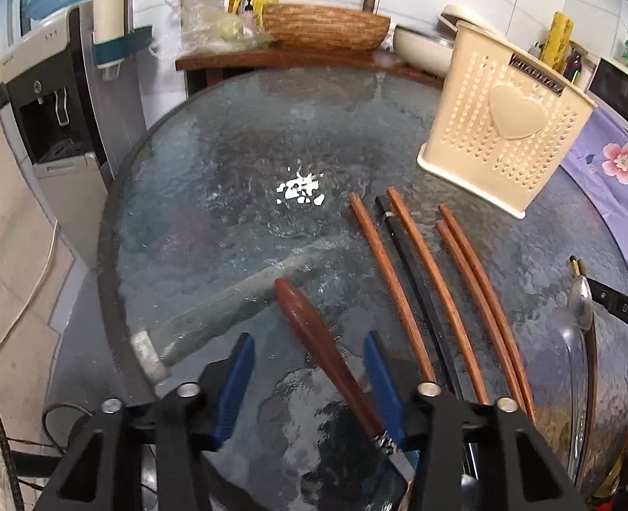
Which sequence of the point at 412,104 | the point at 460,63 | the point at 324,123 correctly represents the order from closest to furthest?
the point at 460,63 < the point at 324,123 < the point at 412,104

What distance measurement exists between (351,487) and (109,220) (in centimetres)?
24.0

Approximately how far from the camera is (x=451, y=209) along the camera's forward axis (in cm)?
22.3

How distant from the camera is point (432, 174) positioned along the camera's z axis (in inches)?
10.00

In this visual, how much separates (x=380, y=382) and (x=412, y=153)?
0.861ft

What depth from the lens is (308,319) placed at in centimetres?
13.3

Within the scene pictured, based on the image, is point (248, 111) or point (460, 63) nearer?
point (460, 63)

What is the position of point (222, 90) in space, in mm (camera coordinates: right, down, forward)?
(-140, -258, 356)

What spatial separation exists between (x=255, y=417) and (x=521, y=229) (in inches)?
11.34

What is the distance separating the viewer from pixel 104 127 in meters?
0.513

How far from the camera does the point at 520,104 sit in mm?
157

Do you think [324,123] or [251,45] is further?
[251,45]

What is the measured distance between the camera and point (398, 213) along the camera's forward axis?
0.667 feet

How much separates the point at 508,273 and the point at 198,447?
23.4 cm

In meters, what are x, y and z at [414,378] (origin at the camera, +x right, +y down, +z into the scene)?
(0.033, 0.039, 0.078)

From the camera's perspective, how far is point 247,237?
0.178 metres

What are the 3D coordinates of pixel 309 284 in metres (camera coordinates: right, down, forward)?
(-0.003, 0.017, 0.161)

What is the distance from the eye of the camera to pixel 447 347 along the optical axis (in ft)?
0.459

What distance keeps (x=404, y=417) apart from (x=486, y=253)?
0.182 metres

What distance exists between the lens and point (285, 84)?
0.387 metres

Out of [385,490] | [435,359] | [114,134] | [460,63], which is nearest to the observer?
[385,490]

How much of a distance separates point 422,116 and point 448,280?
12.41 inches

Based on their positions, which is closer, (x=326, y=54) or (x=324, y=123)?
(x=324, y=123)
